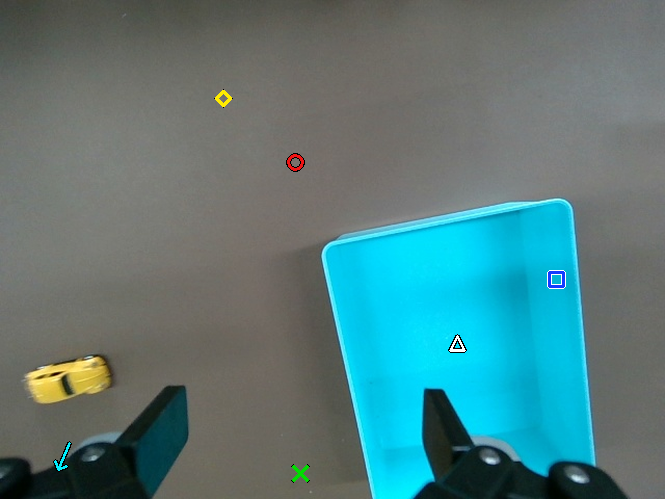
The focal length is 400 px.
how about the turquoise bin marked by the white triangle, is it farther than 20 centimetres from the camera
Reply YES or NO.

YES.

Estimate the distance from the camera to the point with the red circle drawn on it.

About 47.5 centimetres.

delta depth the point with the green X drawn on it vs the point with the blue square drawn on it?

About 12.6 centimetres.

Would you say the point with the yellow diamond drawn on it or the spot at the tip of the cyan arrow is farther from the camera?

The point with the yellow diamond drawn on it.

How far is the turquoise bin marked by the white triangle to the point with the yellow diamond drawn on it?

About 41.2 centimetres.

